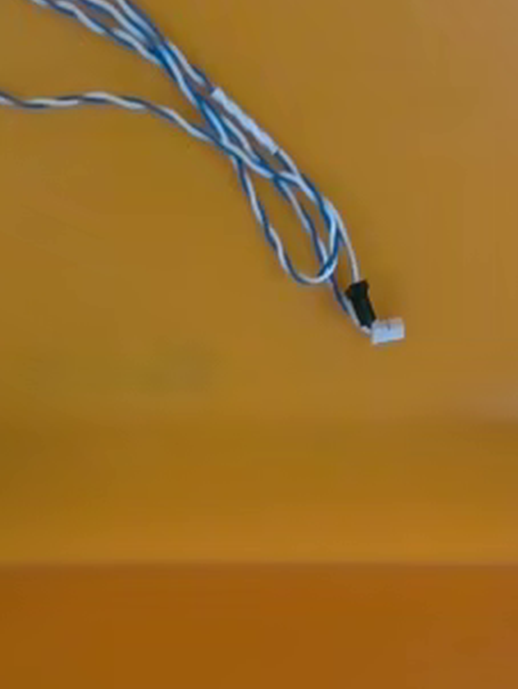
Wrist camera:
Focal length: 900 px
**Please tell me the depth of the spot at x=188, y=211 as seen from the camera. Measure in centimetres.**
about 22.3 cm

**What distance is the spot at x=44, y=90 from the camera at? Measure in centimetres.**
about 21.0 cm

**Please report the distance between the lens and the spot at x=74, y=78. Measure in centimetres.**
about 20.9 cm

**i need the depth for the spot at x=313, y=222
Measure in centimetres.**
about 22.5 cm

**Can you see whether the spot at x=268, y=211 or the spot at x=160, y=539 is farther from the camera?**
the spot at x=160, y=539

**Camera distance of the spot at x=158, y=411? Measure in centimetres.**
about 24.5 cm

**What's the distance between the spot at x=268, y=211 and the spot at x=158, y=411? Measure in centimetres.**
about 6.3 cm

